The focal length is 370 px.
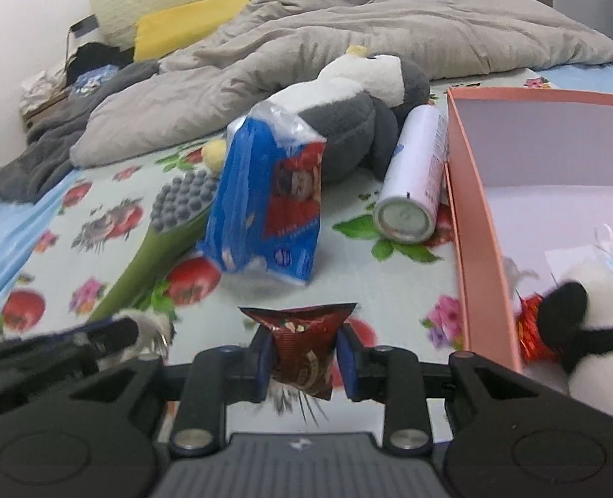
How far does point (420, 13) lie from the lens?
2.010 feet

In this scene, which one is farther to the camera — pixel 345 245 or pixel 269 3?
pixel 269 3

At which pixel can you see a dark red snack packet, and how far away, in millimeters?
(303, 360), 142 millimeters

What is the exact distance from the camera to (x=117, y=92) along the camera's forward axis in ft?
2.77

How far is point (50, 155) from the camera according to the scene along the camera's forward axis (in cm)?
72.7

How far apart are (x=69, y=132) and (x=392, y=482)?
3.338 ft

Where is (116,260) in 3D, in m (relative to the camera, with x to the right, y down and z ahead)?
(-0.237, 0.015, 0.418)

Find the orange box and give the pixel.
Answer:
(470,216)

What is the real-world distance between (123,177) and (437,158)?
0.48 m

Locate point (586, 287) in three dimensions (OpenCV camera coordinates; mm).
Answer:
(164, 23, 170)

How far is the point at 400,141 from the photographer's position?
0.39m

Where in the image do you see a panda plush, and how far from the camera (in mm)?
[604, 335], 161 mm

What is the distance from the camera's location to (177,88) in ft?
2.18

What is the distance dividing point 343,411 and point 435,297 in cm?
12.2

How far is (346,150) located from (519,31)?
1.989ft

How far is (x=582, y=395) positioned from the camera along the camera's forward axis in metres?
0.15

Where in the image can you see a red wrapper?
[532,330]

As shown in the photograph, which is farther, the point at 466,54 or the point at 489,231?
the point at 466,54

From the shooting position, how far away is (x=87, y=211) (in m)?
0.51

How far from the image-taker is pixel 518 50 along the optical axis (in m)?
0.56

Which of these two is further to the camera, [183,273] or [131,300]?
[183,273]
